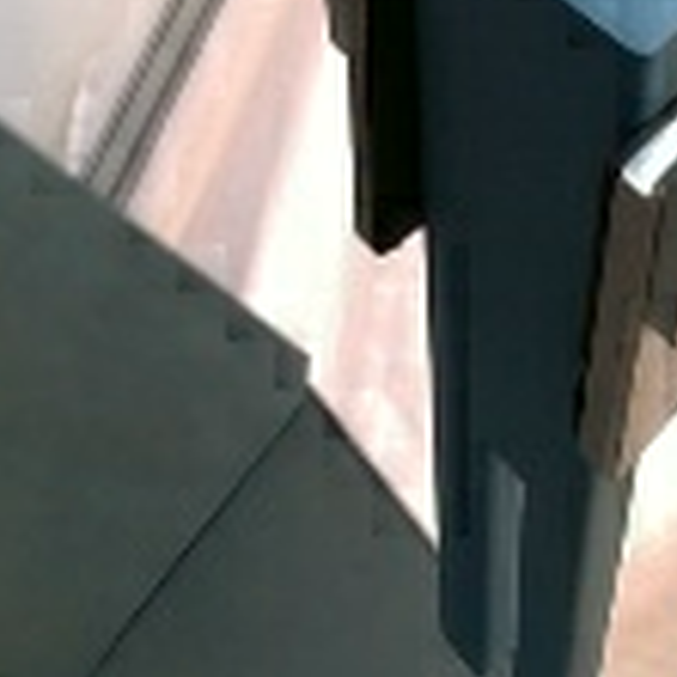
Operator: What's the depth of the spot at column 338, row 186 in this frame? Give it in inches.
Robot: 36 inches
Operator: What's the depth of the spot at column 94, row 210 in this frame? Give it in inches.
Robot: 21 inches
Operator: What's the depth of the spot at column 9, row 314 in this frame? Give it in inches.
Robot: 19 inches
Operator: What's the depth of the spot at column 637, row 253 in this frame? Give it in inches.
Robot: 5 inches
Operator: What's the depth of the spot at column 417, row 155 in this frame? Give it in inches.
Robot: 6 inches
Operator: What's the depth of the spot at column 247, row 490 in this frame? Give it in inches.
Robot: 23 inches
